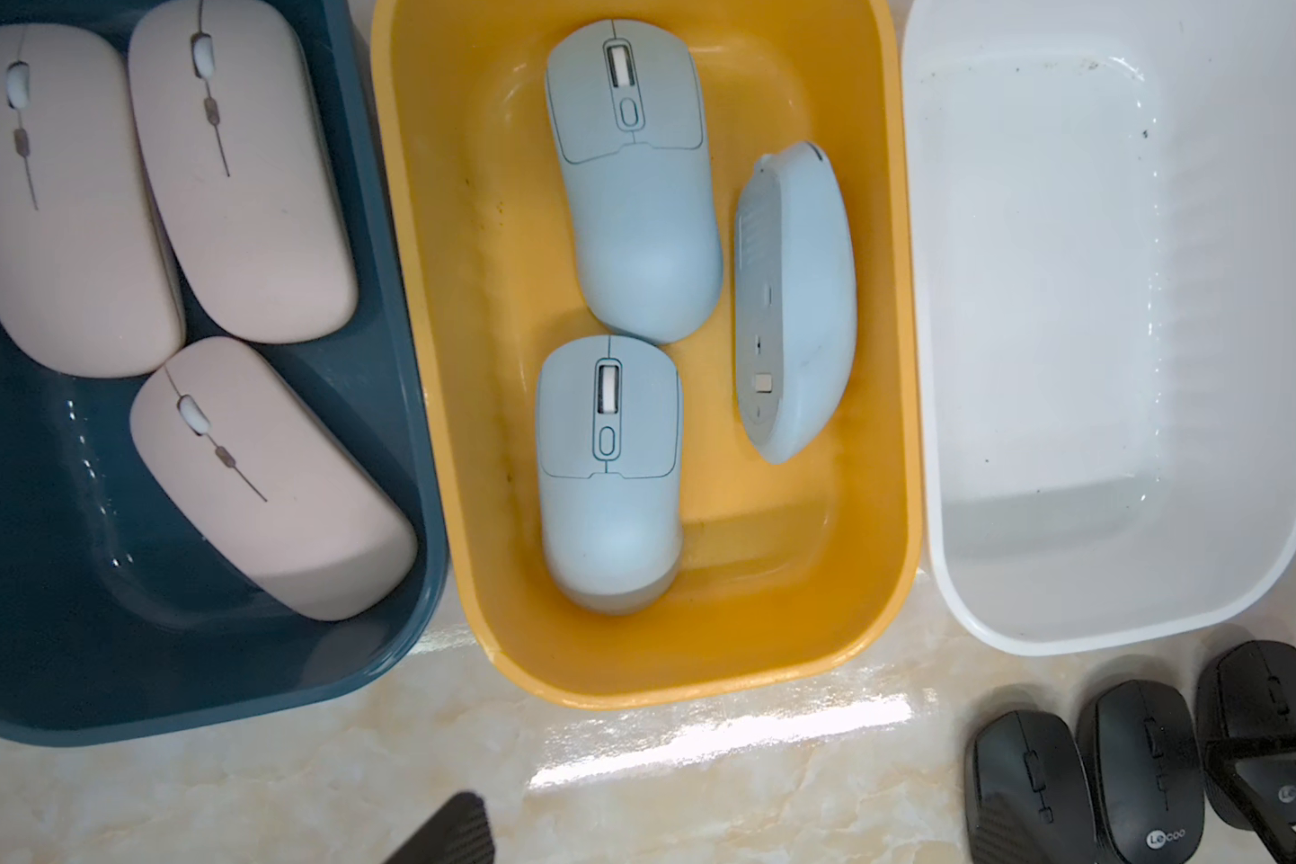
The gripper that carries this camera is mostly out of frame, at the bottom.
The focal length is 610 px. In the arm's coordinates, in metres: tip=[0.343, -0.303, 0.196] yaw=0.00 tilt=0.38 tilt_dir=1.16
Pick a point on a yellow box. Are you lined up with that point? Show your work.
Yellow box: pixel (694, 681)
Going straight down, the gripper lands at: (678, 571)
Offset right in the picture ≈ 0.003 m
Offset up in the picture ≈ -0.028 m
Picture right, in the arm's axes = (cos(yaw), sin(yaw)) = (cos(0.00), sin(0.00)) = (1.000, 0.000)
Picture up, in the arm's axes = (-sin(yaw), cos(yaw)) = (0.000, 1.000)
Move = offset right × picture right + offset up × picture up = 0.003 × (1.000, 0.000) + (-0.028) × (0.000, 1.000) = (0.003, -0.028) m
Target = tip + move = (0.343, -0.303) + (0.003, -0.028) = (0.346, -0.331) m
Distance to move = √(0.003² + (-0.028)²) = 0.028 m
Lined up (within 0.02 m)? 0.028 ≥ 0.02, so no
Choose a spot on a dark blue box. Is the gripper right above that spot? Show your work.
Dark blue box: pixel (162, 708)
Going straight down, the gripper lands at: (678, 571)
Offset right in the picture ≈ -0.169 m
Offset up in the picture ≈ -0.026 m
Picture right, in the arm's axes = (cos(yaw), sin(yaw)) = (cos(0.00), sin(0.00)) = (1.000, 0.000)
Picture up, in the arm's axes = (-sin(yaw), cos(yaw)) = (0.000, 1.000)
Move = offset right × picture right + offset up × picture up = -0.169 × (1.000, 0.000) + (-0.026) × (0.000, 1.000) = (-0.169, -0.026) m
Target = tip + move = (0.343, -0.303) + (-0.169, -0.026) = (0.174, -0.329) m
Distance to move = √((-0.169)² + (-0.026)²) = 0.171 m
Lined up (within 0.02 m)? 0.171 ≥ 0.02, so no
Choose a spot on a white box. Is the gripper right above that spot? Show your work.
White box: pixel (1105, 629)
Going straight down, the gripper lands at: (678, 571)
Offset right in the picture ≈ 0.167 m
Offset up in the picture ≈ -0.019 m
Picture right, in the arm's axes = (cos(yaw), sin(yaw)) = (cos(0.00), sin(0.00)) = (1.000, 0.000)
Picture up, in the arm's axes = (-sin(yaw), cos(yaw)) = (0.000, 1.000)
Move = offset right × picture right + offset up × picture up = 0.167 × (1.000, 0.000) + (-0.019) × (0.000, 1.000) = (0.167, -0.019) m
Target = tip + move = (0.343, -0.303) + (0.167, -0.019) = (0.510, -0.322) m
Distance to move = √(0.167² + (-0.019)²) = 0.168 m
Lined up (within 0.02 m)? 0.168 ≥ 0.02, so no
